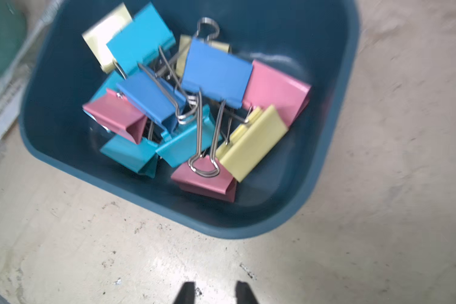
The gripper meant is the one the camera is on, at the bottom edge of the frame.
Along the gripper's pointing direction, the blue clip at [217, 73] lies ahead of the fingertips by 11.9cm.
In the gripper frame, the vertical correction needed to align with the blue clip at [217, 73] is 8.6cm up.
